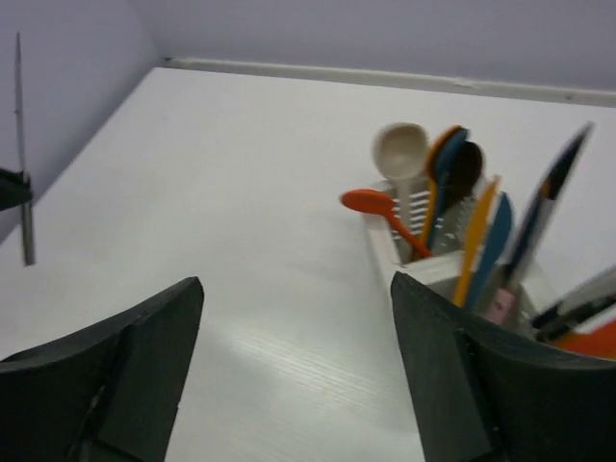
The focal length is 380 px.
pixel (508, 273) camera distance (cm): 26.8
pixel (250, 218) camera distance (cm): 51.2
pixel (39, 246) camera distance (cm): 57.7
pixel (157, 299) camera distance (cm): 11.5
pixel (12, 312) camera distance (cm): 52.2
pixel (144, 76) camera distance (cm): 76.5
